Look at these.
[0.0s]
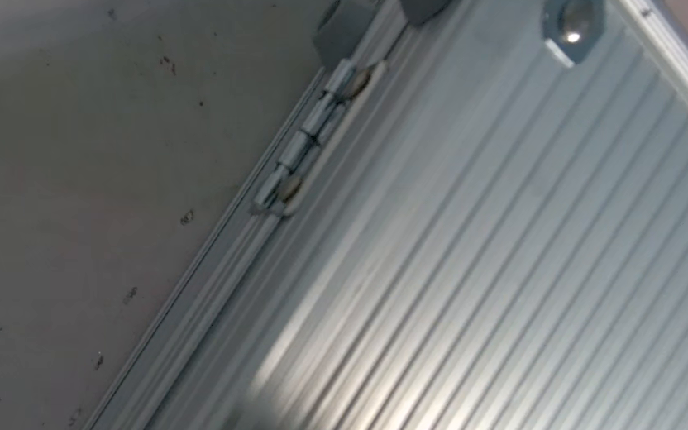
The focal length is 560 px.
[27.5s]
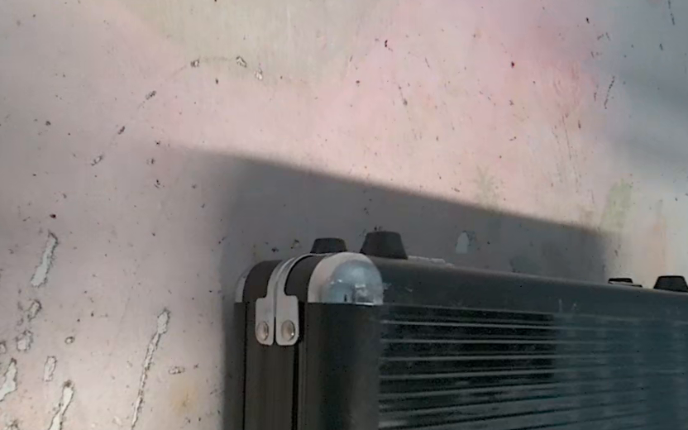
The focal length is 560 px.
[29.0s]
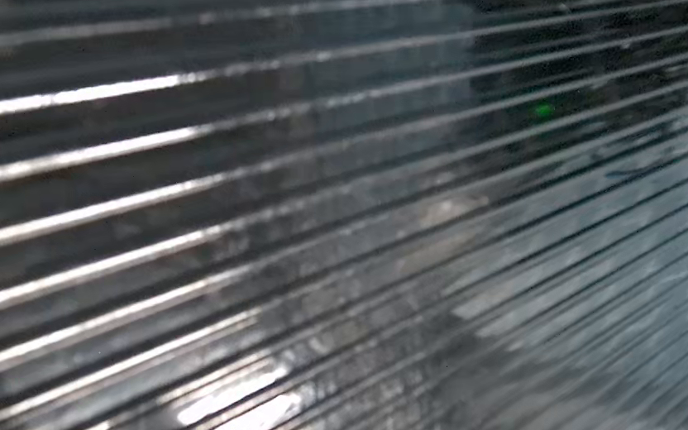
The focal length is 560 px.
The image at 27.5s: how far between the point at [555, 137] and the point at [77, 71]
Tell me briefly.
Looks like 11.2 inches.
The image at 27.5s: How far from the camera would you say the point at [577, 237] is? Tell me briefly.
Approximately 14.9 inches.
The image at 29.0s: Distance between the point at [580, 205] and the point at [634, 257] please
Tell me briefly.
Around 1.2 inches, point to point.
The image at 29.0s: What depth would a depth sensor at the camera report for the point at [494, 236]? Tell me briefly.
Approximately 4.7 inches.
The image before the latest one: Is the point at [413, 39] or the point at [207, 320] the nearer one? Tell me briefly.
The point at [207, 320] is the nearer one.
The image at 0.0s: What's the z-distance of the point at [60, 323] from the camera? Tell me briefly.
Roughly 4.6 inches.
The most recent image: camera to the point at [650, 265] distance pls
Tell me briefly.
Maybe 6.5 inches.
